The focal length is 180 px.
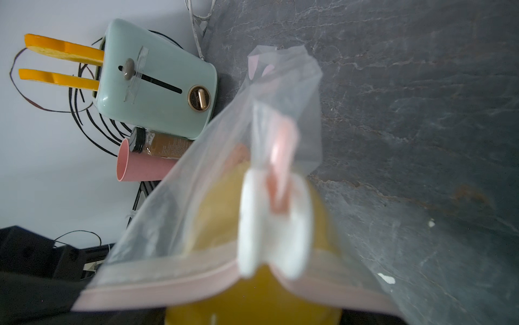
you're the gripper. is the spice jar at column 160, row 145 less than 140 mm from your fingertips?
No
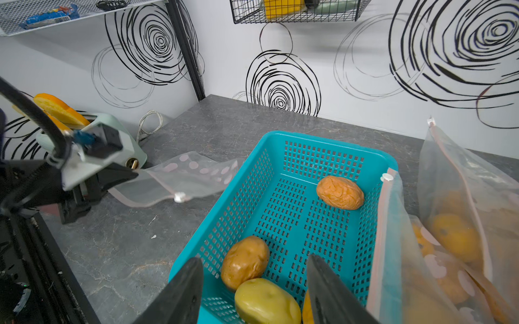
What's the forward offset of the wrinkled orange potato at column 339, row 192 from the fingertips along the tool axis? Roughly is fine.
235 mm
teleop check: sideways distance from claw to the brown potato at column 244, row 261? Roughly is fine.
Left by 17 mm
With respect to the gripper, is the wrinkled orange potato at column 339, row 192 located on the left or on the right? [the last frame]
Right
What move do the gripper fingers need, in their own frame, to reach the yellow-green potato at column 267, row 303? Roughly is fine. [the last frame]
Right by 15 mm / down by 176 mm / forward by 73 mm
